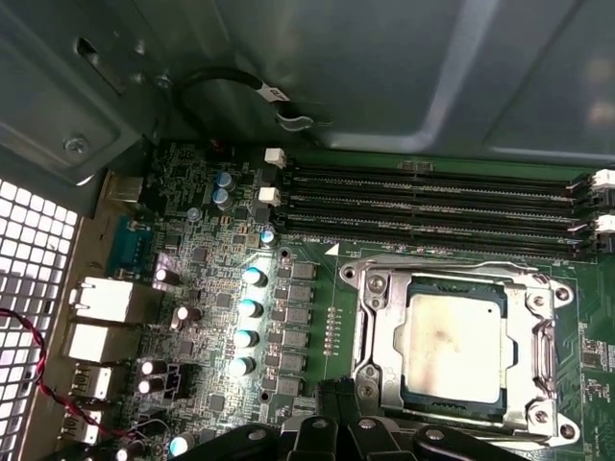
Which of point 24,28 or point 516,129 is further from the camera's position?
point 516,129

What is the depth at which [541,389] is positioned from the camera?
0.154 m

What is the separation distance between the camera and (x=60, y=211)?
0.498 feet

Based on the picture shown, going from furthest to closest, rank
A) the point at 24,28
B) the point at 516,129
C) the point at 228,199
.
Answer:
the point at 228,199 > the point at 516,129 > the point at 24,28

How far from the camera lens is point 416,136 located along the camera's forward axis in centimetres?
18.2

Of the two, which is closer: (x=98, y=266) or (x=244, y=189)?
(x=98, y=266)

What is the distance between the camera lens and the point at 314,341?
174 mm

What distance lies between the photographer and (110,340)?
16.0 centimetres

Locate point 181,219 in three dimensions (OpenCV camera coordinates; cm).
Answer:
(-6.5, -0.9, 19.7)

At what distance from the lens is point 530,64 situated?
126 millimetres

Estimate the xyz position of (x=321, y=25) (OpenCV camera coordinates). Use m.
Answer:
(0.005, -0.070, 0.126)

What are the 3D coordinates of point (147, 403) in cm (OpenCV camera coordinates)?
(-7.3, 7.8, 17.5)

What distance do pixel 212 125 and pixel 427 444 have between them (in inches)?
6.29

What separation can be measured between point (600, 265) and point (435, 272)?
0.073m

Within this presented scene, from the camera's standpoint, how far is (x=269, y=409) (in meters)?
0.169

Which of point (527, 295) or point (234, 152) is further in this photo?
point (234, 152)

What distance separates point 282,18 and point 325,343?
0.430ft

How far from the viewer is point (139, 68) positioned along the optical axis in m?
0.145

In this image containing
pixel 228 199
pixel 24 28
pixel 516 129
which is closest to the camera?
pixel 24 28

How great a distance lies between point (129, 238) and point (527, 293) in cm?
18.7

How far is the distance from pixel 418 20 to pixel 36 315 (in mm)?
173

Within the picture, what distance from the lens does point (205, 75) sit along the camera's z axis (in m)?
0.146

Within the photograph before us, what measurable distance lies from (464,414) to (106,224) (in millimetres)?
179
